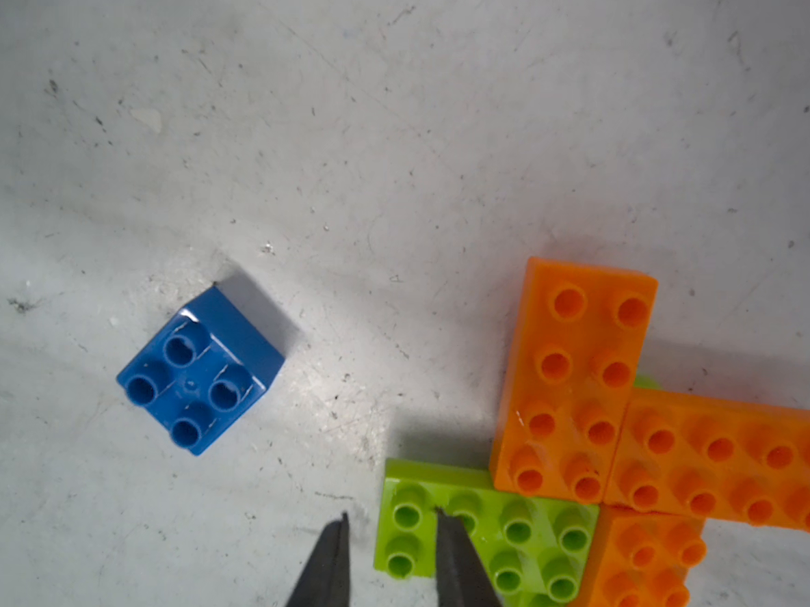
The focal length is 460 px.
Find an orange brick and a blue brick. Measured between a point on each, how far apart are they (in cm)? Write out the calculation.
Orange brick: pixel (584, 309), depth: about 11.7 cm
Blue brick: pixel (197, 377), depth: about 12.8 cm
Offset in the image plane: about 10.5 cm
Depth offset = 12.8 - 11.7 = 1.1 cm
Distance = sqrt(offset in the image plane^2 + depth offset^2) = sqrt(10.5^2 + 1.1^2) = 10.6 cm
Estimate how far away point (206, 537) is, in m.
0.162
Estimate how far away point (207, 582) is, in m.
0.166
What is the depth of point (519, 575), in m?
0.136
